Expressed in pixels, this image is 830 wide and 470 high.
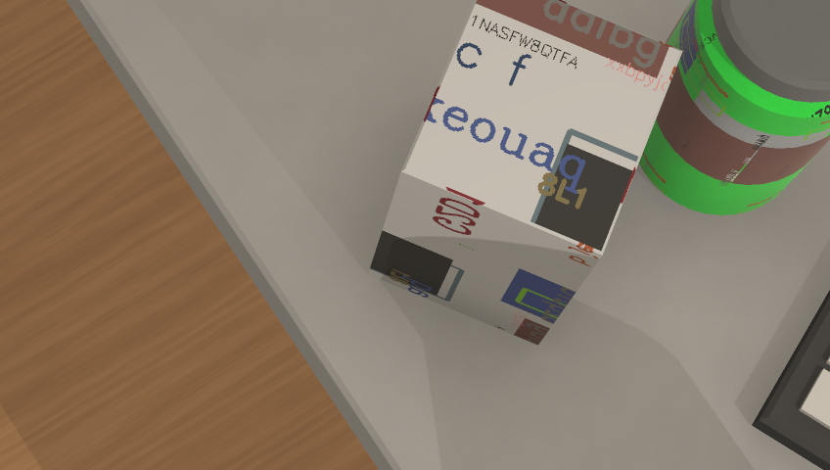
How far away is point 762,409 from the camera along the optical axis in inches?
29.78

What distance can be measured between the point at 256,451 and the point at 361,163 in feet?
2.578

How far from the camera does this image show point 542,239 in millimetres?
652

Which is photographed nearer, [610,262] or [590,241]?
[590,241]

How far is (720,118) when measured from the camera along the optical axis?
69.3 cm

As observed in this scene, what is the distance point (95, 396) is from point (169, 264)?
0.104m

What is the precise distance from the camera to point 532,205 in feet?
2.118

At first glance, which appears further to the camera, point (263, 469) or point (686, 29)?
point (263, 469)

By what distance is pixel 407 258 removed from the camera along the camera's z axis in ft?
2.379

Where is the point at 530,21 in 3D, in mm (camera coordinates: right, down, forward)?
(34, -62, 660)

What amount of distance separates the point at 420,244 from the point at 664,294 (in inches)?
4.24

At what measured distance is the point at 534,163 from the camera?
2.129ft

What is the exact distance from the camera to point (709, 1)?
674 millimetres

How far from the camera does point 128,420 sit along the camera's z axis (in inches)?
60.30

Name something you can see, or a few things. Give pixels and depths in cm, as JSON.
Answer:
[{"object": "box", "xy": [523, 162], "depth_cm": 64.9}]

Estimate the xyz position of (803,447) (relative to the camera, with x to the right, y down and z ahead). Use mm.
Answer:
(128, 70, 751)

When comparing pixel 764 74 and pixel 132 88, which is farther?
pixel 132 88
